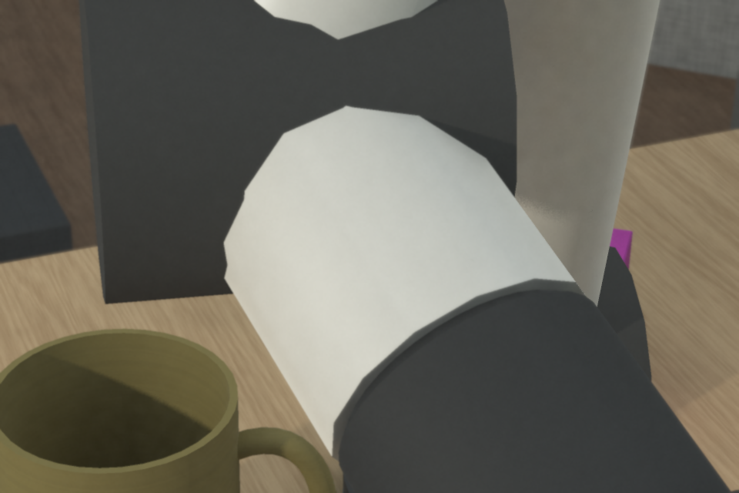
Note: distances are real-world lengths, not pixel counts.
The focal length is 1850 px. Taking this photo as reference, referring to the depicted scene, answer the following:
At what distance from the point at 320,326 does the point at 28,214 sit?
1.923 meters

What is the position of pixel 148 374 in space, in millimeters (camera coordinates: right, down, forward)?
(-85, 50, 719)

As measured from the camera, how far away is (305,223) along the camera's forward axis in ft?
1.076

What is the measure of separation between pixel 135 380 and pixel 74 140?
7.966ft

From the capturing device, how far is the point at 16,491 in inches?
25.72

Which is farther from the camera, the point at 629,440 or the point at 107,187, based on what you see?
the point at 107,187

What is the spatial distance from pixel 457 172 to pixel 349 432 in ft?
0.166

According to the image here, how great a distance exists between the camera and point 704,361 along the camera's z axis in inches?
35.52

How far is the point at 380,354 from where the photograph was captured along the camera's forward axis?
31.4cm

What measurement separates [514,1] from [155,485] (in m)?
0.278

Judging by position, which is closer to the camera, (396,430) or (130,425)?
(396,430)

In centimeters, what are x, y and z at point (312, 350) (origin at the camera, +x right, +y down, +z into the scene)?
(-1.0, 1.8, 32.5)

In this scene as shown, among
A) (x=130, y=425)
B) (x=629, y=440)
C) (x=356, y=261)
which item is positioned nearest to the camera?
(x=629, y=440)

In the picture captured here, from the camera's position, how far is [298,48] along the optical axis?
33.6cm

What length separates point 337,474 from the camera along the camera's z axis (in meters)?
0.820

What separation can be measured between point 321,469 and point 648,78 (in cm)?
274.8

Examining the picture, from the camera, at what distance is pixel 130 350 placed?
28.11 inches

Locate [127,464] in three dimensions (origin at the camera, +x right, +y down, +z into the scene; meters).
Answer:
(-0.097, 0.087, 0.742)

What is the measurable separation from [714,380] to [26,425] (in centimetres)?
34.8

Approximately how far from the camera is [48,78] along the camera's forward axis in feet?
10.867

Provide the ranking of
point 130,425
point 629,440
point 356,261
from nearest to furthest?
point 629,440 → point 356,261 → point 130,425

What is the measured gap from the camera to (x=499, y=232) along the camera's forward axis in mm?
324

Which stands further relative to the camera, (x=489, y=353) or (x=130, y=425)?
(x=130, y=425)
